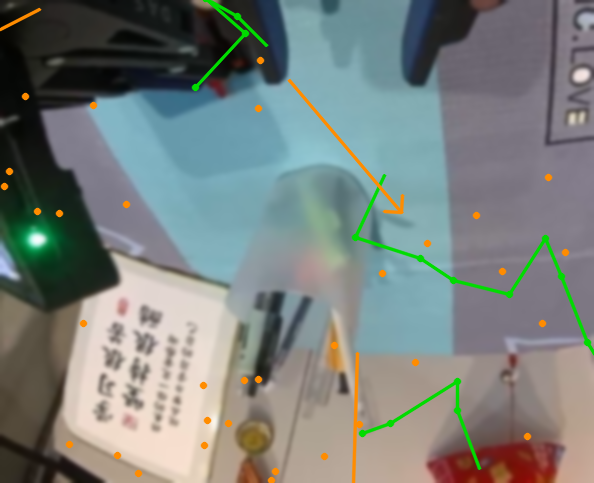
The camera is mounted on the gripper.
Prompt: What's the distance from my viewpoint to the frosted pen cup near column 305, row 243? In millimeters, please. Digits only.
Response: 210

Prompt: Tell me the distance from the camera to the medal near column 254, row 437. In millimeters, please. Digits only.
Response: 616

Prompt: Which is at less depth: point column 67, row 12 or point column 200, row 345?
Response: point column 67, row 12

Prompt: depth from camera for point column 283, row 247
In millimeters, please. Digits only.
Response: 212

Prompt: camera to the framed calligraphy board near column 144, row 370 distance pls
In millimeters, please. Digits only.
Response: 393

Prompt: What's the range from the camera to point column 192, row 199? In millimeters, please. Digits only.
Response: 310

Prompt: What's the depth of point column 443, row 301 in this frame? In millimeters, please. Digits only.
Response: 339

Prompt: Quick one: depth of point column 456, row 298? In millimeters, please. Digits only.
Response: 332

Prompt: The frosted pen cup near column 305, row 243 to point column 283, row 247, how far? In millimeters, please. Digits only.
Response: 12

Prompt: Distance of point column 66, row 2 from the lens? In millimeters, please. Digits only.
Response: 73

